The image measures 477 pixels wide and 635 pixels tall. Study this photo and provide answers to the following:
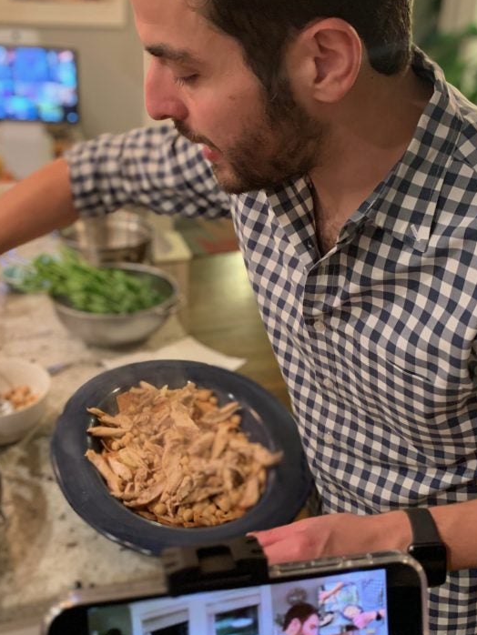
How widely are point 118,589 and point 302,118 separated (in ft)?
1.30

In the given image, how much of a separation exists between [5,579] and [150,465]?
0.60m

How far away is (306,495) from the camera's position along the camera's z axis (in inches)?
24.9

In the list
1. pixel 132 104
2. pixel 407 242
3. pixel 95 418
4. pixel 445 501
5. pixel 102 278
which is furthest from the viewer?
pixel 132 104

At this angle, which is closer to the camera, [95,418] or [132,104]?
[95,418]

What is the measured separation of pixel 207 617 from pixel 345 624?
100mm

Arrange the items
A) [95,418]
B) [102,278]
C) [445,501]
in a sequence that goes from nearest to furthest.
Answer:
[95,418] < [445,501] < [102,278]

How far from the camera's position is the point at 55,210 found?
3.12ft

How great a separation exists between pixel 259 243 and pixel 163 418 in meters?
0.31

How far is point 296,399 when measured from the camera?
738 mm

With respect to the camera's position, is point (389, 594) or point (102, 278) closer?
point (389, 594)

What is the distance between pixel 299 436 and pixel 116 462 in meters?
0.30

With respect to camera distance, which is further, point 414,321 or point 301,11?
point 414,321

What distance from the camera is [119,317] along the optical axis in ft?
3.28

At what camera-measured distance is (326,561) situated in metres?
0.42

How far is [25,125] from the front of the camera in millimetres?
2101

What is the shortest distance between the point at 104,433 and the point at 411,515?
248 mm

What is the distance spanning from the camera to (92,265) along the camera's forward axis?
50.6 inches

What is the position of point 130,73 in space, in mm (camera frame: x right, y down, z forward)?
(-199, -450, 1226)

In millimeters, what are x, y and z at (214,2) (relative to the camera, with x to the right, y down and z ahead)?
(-18, -237, 499)

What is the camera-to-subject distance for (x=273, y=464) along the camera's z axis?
0.60 metres

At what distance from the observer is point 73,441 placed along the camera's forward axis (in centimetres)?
54

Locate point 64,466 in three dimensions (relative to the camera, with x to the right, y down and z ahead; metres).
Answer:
(-0.14, 0.12, 0.56)
